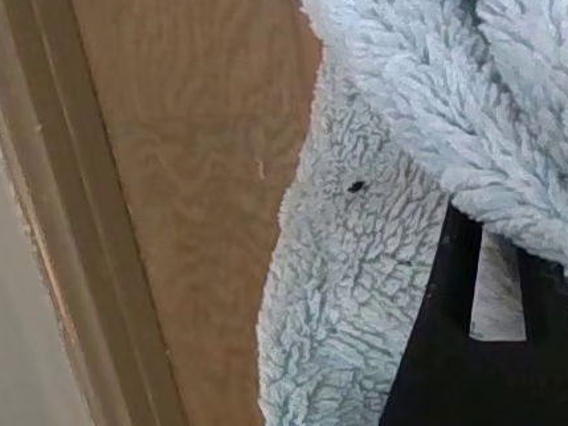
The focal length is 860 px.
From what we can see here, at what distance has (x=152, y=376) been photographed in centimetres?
61.0

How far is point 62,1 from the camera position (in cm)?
48.1

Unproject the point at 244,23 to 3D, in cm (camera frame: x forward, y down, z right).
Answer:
(47.3, -10.1, -1.9)

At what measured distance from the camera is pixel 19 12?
1.524 feet

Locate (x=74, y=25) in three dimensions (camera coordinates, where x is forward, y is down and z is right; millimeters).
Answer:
(490, -100, -107)

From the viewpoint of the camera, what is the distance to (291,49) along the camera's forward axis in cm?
47.5

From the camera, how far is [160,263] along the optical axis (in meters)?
0.579

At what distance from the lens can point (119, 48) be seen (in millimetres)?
496

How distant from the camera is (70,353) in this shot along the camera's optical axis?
1.808 ft

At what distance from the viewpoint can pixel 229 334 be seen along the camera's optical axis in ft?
1.972

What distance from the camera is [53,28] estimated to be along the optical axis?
0.481 m
